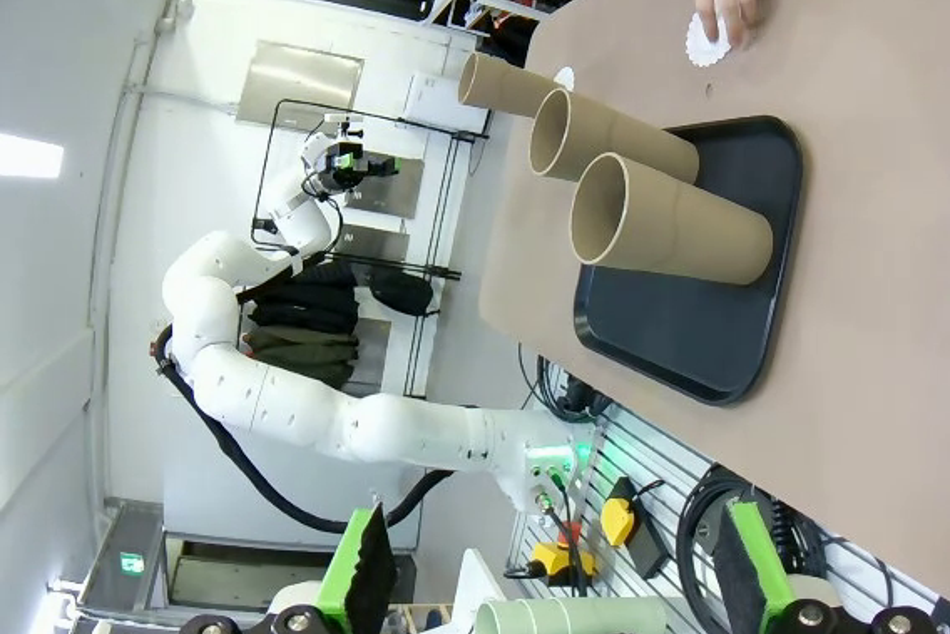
Q1. Compute the depth of the tan tumbler at column 644, row 221 in camera coordinates.
A1. 42cm.

Q2. So which is further, the black tray at column 696, row 335 or the cup at column 492, row 84?
A2. The cup.

Q3. Can I get the width of the tan tumbler at column 644, row 221?
A3. 7cm.

